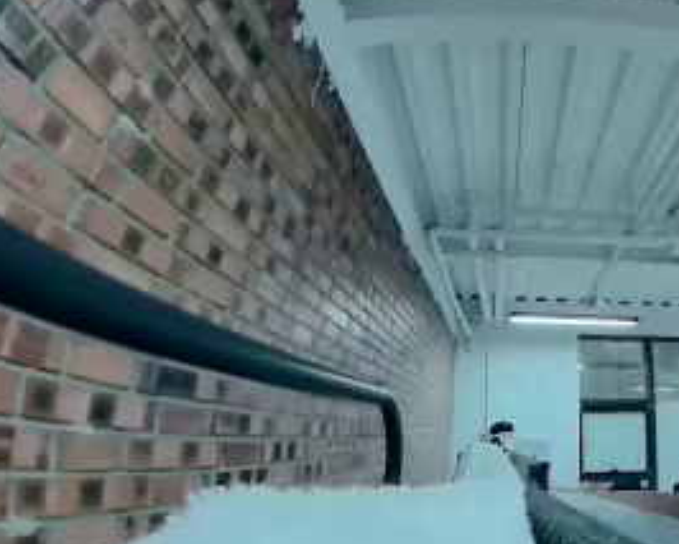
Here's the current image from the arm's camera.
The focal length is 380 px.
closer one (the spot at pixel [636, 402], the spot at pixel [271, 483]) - The spot at pixel [271, 483]
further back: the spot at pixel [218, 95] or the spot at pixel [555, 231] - The spot at pixel [555, 231]
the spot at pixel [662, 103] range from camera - 1.3 m
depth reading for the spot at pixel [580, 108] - 1.5 m
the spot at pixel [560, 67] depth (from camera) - 1.3 m
